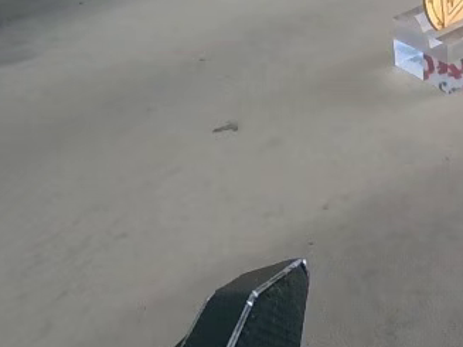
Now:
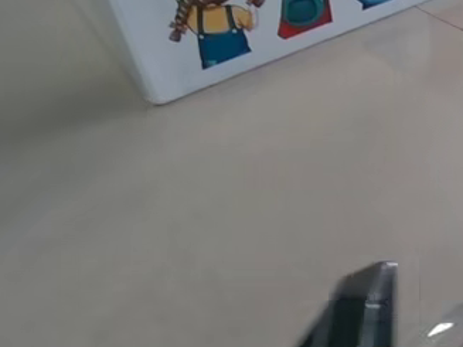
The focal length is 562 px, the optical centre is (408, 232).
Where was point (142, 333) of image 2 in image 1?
[281, 30]
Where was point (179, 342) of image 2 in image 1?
[301, 33]
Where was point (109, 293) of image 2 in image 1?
[264, 18]
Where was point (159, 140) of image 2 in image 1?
out of view
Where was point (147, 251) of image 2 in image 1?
[287, 4]
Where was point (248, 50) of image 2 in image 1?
out of view
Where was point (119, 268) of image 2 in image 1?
[270, 10]
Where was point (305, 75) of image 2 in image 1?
out of view
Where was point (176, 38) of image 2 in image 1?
out of view
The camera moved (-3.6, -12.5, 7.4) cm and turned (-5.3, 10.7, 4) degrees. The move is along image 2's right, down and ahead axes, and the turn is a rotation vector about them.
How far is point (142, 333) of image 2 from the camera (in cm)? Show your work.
Same point in image 1: (281, 30)
Lens distortion: small
With the camera's turn undone = (281, 30) rotated by (5.3, -10.7, -4) degrees = (139, -33)
Parallax in y = -33 - 333 = -366 px
Pixels from centre = -33 - 232 = -265 px
Depth = (focal length * move down - pixels from centre * move ahead) / parallax = (562 * (-12.5) - (-265) * 7.4) / (-366) = (-7025 - (-1961)) / (-366) = -5064 / (-366) = 13.8 cm
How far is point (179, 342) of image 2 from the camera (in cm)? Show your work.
Same point in image 1: (301, 33)
Lens distortion: small
With the camera's turn undone = (301, 33) rotated by (5.3, -10.7, -4) degrees = (163, -29)
Parallax in y = -29 - 342 = -371 px
Pixels from centre = -29 - 232 = -261 px
Depth = (focal length * move down - pixels from centre * move ahead) / parallax = (562 * (-12.5) - (-261) * 7.4) / (-371) = (-7025 - (-1931.4)) / (-371) = -5093.6 / (-371) = 13.7 cm
